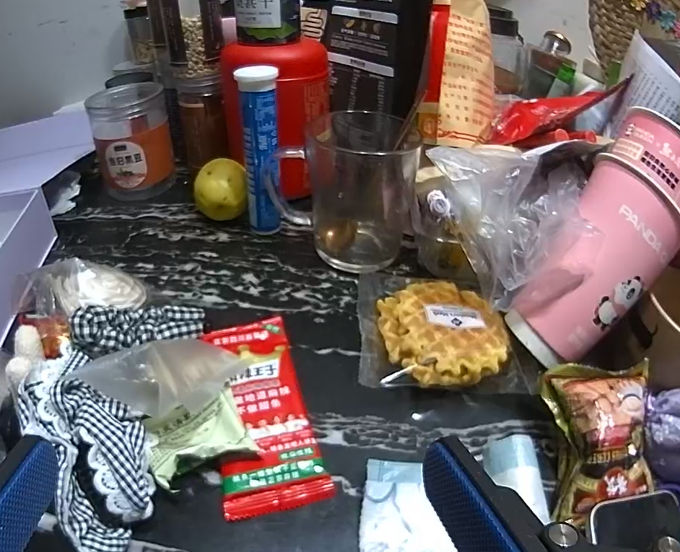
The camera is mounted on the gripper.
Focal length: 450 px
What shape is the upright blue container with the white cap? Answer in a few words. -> A slim cylinder
What's the length of the vector from the red snack packet @ (272, 414) to the tipped pink cup @ (619, 241)? I need it in centimetres. -> The actual distance between the red snack packet @ (272, 414) and the tipped pink cup @ (619, 241) is close to 23.4 cm.
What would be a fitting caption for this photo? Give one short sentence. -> Snacks, cups and jars crowd a dark marble-patterned tabletop.
How far is the red snack packet @ (272, 414) from me, looking through this camera? I need it in centimetres. -> From where the picture was taken, the red snack packet @ (272, 414) is about 24.3 cm away.
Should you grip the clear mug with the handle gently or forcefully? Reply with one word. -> Gently
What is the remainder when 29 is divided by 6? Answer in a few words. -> Five
